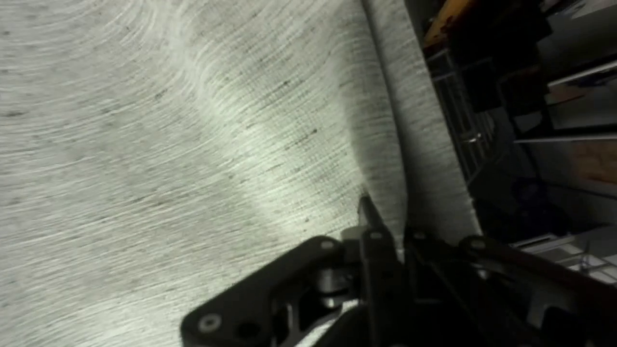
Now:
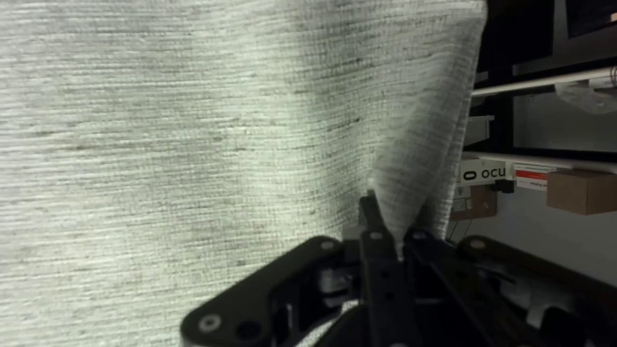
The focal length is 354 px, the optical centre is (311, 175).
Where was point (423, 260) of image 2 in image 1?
on the gripper
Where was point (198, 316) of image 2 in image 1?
on the gripper
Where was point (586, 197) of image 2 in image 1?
out of view
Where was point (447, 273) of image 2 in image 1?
on the gripper
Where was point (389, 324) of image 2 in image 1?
on the gripper
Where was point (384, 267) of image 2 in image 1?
on the gripper
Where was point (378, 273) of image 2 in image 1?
on the gripper
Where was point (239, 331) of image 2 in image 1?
on the gripper
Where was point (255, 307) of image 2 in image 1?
on the gripper
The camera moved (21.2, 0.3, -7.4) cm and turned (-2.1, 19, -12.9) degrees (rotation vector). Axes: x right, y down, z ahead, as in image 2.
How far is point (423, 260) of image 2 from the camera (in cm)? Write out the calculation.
In image 1: it moves with the camera, so can't triangulate
Estimated depth ≈ 11.0 cm
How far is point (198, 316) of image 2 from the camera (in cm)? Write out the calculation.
In image 1: it moves with the camera, so can't triangulate
Estimated depth ≈ 8.9 cm
